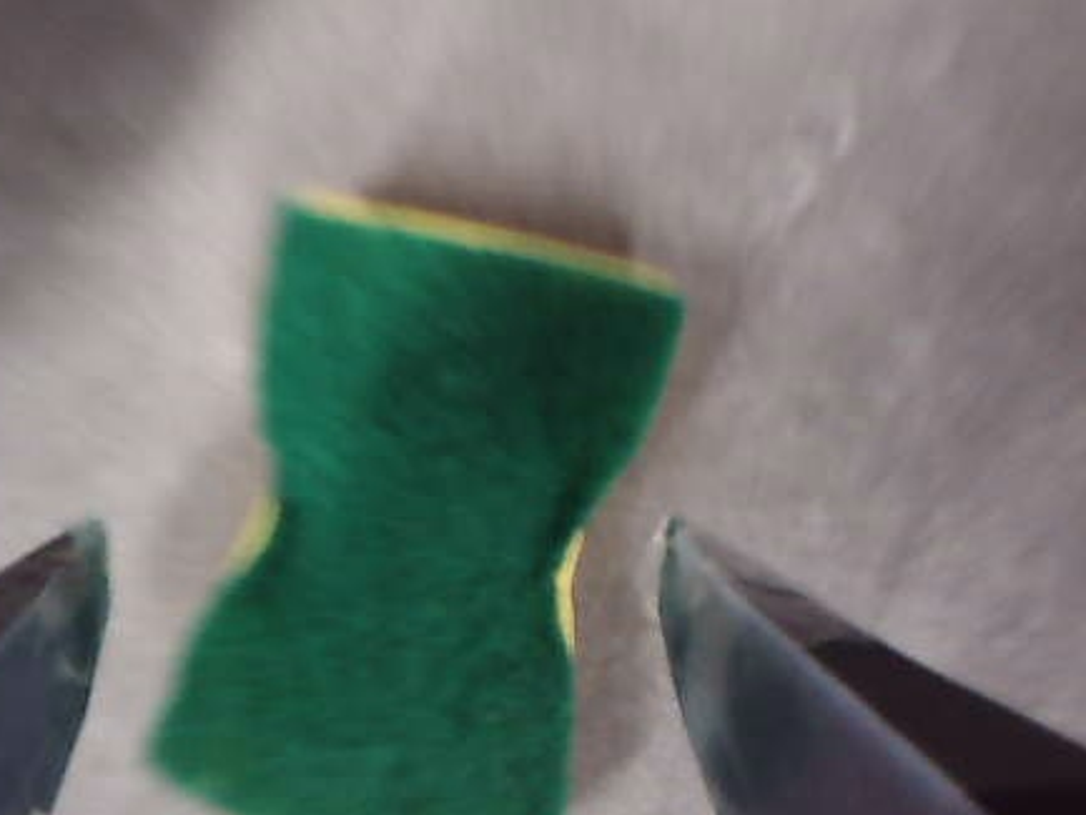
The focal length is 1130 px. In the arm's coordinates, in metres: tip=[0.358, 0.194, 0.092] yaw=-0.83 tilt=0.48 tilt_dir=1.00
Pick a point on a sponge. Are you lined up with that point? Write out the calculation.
Sponge: pixel (430, 575)
Spot straight below the gripper: (420, 523)
Offset right in the image ≈ 0.002 m
Offset up in the image ≈ -0.007 m
Image right, in the arm's axes = (cos(yaw), sin(yaw)) = (cos(-0.83), sin(-0.83)) = (0.675, -0.738)
Image up, in the arm's axes = (-sin(yaw), cos(yaw)) = (0.738, 0.675)
Move = offset right × image right + offset up × image up = 0.002 × (0.675, -0.738) + (-0.007) × (0.738, 0.675) = (-0.004, -0.006) m
Goal = tip + move = (0.358, 0.194) + (-0.004, -0.006) = (0.354, 0.188) m
Distance to move = √((-0.004)² + (-0.006)²) = 0.007 m
Lined up (within 0.02 m)? 0.007 < 0.02, so yes
